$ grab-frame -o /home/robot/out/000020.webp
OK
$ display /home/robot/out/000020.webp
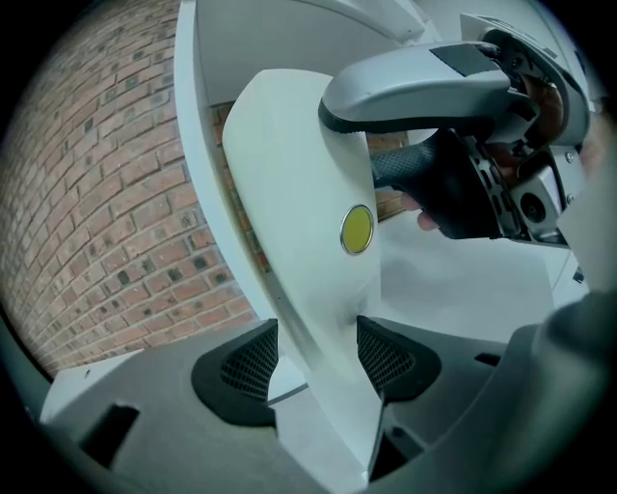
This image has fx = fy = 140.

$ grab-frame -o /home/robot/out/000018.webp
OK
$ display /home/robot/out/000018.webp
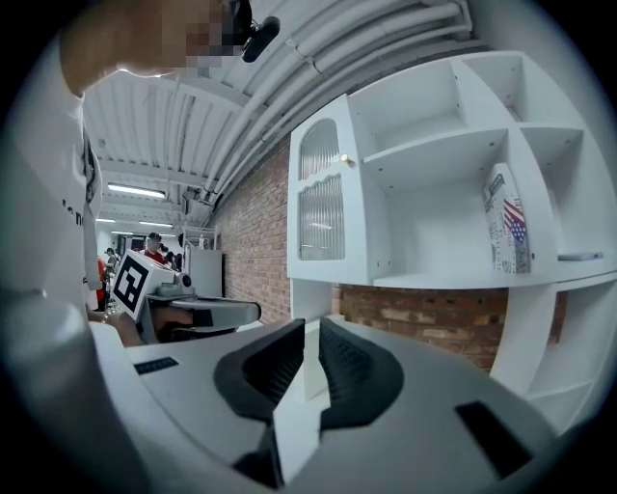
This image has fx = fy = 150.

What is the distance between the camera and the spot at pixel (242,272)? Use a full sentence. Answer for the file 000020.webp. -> From where the picture was taken, the spot at pixel (242,272) is about 10.3 centimeters away.
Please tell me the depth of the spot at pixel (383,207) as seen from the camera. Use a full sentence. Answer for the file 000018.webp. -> From where the picture was taken, the spot at pixel (383,207) is about 45.7 centimeters away.
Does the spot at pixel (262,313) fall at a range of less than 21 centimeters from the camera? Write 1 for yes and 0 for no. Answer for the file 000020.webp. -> 1
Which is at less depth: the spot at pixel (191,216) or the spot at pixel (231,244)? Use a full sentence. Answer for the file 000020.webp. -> The nearer to the camera, of the spot at pixel (191,216) and the spot at pixel (231,244), is the spot at pixel (231,244).
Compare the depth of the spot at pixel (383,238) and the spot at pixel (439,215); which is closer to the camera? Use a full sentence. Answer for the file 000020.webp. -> Of the two, the spot at pixel (383,238) and the spot at pixel (439,215), the one nearest the camera is the spot at pixel (439,215).
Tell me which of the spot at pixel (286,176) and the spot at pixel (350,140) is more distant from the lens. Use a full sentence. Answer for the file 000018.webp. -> Comparing how far the spot at pixel (286,176) and the spot at pixel (350,140) are from the camera, the farther is the spot at pixel (286,176).
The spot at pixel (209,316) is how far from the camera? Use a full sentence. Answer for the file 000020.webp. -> The camera is separated from the spot at pixel (209,316) by 38.1 centimeters.
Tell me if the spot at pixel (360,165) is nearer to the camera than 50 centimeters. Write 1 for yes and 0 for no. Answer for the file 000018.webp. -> 1
